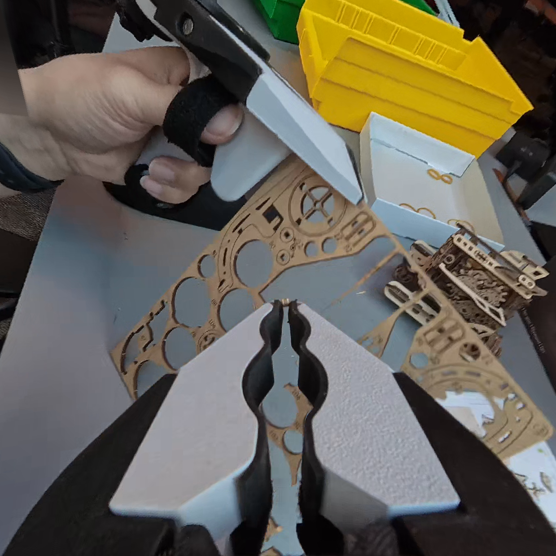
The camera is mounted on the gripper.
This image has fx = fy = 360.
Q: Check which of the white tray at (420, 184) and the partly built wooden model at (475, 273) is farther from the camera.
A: white tray
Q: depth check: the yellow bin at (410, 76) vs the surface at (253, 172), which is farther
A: yellow bin at (410, 76)
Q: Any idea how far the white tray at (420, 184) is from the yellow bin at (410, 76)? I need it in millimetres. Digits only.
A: 124
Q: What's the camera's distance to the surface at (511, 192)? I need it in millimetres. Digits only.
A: 584
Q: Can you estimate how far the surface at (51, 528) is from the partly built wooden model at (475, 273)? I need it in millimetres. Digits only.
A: 331
